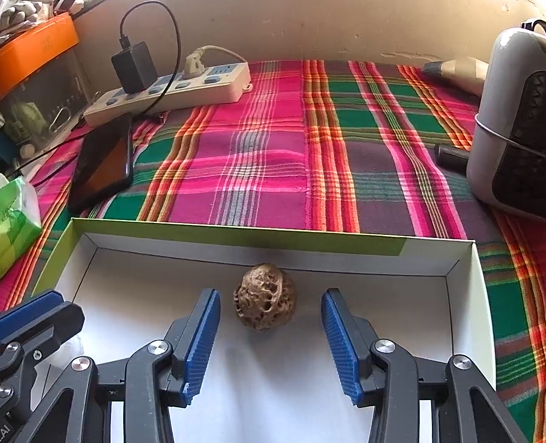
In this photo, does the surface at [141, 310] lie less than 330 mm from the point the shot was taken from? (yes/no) yes
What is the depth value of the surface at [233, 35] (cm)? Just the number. 36.2
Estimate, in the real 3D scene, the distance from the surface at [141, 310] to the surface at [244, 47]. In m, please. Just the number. 0.416
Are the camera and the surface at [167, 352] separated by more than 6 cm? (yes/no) yes
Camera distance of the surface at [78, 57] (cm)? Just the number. 36.1
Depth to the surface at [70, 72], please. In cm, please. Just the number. 35.6
